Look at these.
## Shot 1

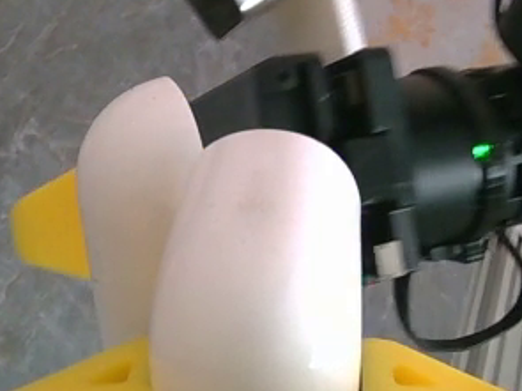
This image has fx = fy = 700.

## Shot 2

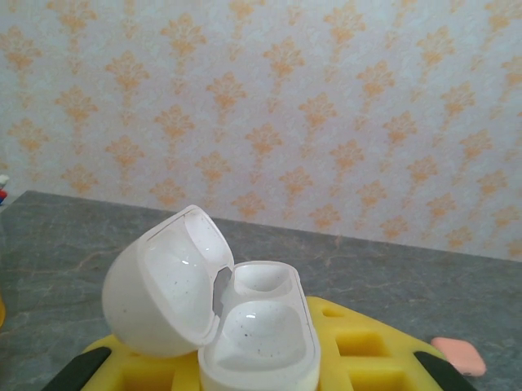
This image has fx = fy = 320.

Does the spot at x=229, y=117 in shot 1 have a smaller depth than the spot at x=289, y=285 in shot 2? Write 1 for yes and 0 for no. 0
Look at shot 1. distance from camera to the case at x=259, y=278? 6.2 centimeters
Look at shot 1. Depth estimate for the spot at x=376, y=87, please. 17.6 centimeters
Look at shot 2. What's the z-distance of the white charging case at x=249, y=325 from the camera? 6.5 centimeters
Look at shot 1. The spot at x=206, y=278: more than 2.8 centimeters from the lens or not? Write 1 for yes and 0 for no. 1
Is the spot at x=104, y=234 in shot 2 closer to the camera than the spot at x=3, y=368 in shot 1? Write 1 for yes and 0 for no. 0
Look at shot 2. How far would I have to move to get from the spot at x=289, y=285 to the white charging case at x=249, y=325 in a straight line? 2.1 centimeters
